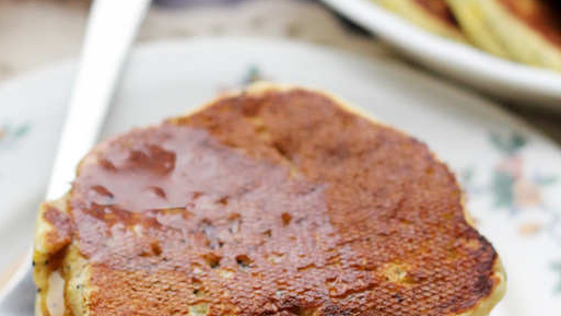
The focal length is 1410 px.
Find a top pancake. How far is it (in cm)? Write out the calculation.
Location: (261, 242)
Endpoints: (35, 255), (478, 235)
Span in the image = √((478 − 35)² + (255 − 235)²) = 443 px
Actual span ≈ 8.6 cm
Distance = focal length × actual span ÷ span in the image = 1410 × 8.6 ÷ 443 = 27.4 cm
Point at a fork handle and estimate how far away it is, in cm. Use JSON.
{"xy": [112, 33], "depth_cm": 36.9}
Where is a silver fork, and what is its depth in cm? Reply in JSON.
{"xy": [85, 119], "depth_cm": 34.1}
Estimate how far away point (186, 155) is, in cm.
29.5
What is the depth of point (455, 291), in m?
0.269
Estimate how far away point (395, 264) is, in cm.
27.2
